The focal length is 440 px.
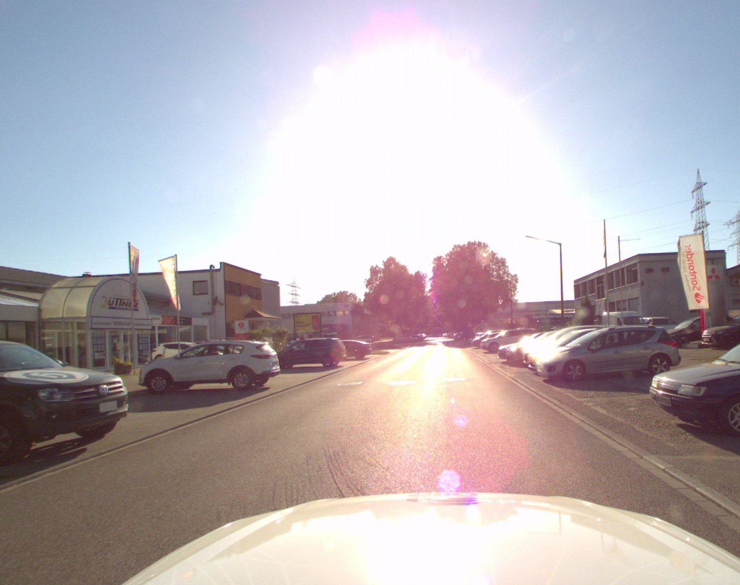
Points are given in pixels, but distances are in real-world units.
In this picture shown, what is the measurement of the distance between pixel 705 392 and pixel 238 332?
35.8 m

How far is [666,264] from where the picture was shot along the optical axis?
36.1m

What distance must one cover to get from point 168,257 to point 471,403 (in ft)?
74.8

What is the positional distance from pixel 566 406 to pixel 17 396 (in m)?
8.95

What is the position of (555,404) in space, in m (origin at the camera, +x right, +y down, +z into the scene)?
(3.92, 2.32, 8.57)

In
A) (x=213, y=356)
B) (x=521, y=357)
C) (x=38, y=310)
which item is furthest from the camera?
(x=38, y=310)

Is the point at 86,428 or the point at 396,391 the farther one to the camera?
the point at 396,391

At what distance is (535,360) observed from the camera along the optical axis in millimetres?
14666

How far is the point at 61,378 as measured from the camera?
745cm

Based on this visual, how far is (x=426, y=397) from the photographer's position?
34.2 ft

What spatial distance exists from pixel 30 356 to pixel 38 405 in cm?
216

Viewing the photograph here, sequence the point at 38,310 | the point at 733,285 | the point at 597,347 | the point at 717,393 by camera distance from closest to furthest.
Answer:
the point at 717,393
the point at 597,347
the point at 38,310
the point at 733,285

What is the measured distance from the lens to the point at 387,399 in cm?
1032

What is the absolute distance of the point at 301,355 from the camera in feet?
84.6

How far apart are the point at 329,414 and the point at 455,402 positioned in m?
2.91

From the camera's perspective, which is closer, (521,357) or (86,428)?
(86,428)

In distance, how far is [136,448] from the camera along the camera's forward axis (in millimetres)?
7422

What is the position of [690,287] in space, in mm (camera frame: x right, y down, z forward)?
(16742, -324, 20568)

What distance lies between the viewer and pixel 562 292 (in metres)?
33.3

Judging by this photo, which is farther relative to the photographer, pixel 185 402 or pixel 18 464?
pixel 185 402

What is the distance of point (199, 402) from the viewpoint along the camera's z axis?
40.8 feet

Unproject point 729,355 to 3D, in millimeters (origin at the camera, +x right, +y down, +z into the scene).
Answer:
(5588, 941, 5962)

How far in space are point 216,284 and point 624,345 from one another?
38.2m
